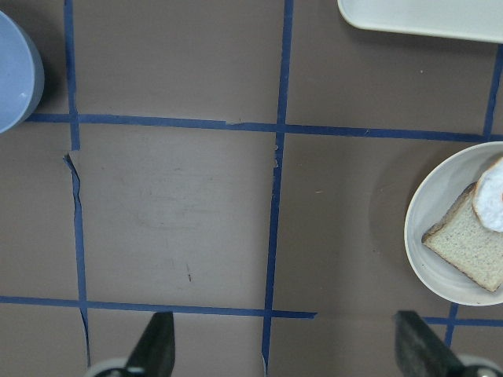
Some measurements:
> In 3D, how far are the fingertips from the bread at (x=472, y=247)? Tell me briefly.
The separation between the fingertips and the bread at (x=472, y=247) measures 36.7cm.
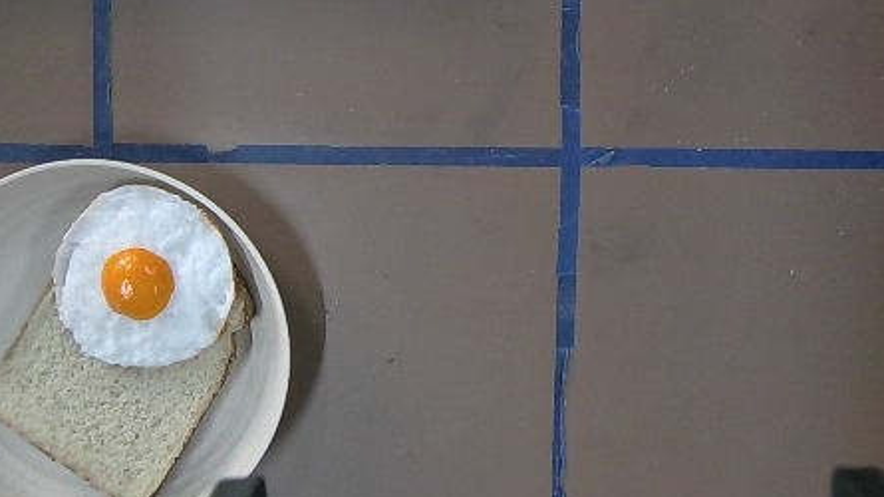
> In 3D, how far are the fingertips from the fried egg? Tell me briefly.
The separation between the fingertips and the fried egg measures 34.4cm.
